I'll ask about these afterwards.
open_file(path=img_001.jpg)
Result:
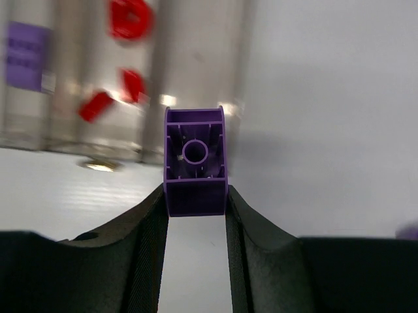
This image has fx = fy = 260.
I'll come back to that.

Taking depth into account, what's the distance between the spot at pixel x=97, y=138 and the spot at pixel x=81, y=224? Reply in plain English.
That's roughly 100 mm.
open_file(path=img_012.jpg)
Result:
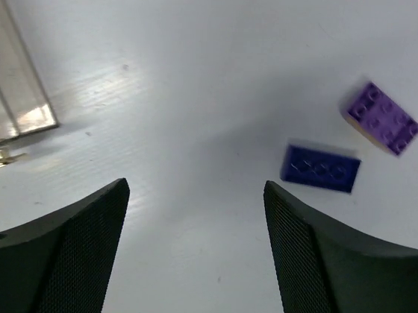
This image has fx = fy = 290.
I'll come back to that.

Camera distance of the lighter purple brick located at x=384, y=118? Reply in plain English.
About 235 mm.
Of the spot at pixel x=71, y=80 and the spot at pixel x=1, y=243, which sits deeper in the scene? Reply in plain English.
The spot at pixel x=71, y=80 is the more distant one.
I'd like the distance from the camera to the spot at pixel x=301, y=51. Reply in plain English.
That's 237 mm.
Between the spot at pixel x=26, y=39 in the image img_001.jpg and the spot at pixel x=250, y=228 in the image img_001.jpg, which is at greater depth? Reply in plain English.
The spot at pixel x=26, y=39 in the image img_001.jpg sits farther back.
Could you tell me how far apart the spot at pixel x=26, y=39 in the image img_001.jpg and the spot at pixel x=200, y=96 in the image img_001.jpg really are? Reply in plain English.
About 172 mm apart.
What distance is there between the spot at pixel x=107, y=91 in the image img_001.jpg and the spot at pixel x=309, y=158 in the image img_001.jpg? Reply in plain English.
My estimate is 233 mm.
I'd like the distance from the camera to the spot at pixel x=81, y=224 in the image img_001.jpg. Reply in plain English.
The camera is 284 mm from the spot at pixel x=81, y=224 in the image img_001.jpg.
